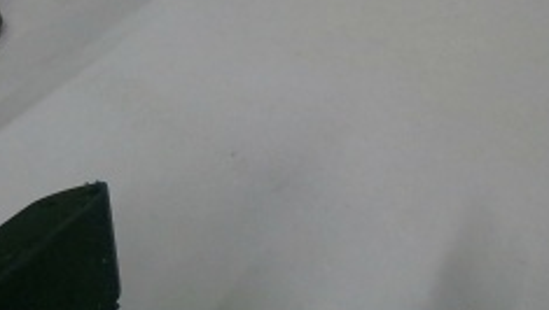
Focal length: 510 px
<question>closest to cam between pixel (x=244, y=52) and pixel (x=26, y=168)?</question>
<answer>pixel (x=26, y=168)</answer>
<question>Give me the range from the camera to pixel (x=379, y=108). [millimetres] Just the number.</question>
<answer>171</answer>
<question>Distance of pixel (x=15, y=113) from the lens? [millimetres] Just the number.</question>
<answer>163</answer>
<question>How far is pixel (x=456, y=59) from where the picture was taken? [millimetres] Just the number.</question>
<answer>189</answer>
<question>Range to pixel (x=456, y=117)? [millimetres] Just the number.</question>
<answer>170</answer>
